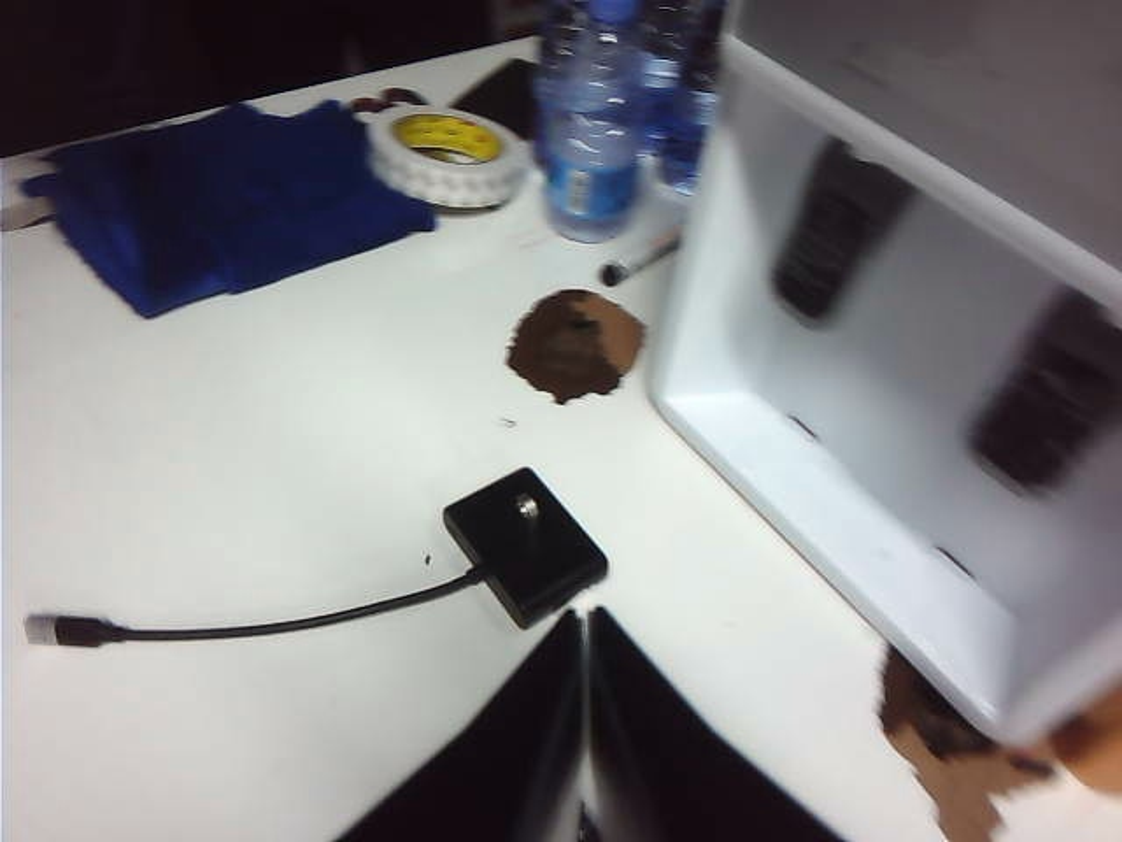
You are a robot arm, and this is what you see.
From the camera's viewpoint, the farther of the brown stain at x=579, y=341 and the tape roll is the tape roll.
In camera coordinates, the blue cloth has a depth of 57.0cm.
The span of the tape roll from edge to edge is 11.3cm.
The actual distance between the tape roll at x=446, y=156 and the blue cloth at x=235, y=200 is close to 15.6cm.
